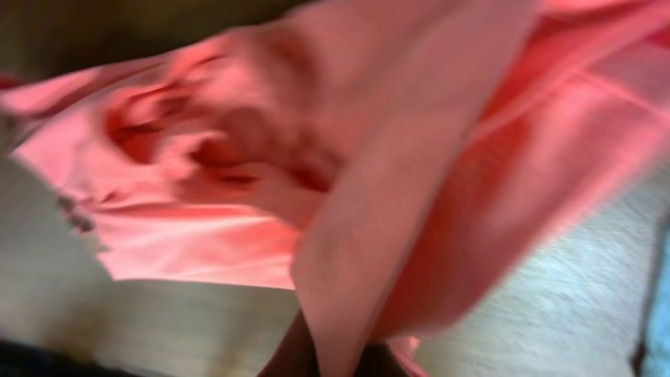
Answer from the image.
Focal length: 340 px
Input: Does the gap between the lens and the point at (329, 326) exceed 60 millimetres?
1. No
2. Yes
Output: 2. Yes
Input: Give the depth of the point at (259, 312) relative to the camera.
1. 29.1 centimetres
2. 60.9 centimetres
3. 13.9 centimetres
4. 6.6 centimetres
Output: 1. 29.1 centimetres
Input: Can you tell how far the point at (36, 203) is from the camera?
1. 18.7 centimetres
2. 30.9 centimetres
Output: 2. 30.9 centimetres
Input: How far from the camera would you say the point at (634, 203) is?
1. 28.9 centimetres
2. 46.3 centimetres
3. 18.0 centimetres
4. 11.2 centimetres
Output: 3. 18.0 centimetres
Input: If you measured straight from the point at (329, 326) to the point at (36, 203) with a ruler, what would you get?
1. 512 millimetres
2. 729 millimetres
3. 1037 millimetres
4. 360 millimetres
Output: 4. 360 millimetres
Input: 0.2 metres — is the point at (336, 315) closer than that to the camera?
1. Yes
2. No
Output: 1. Yes
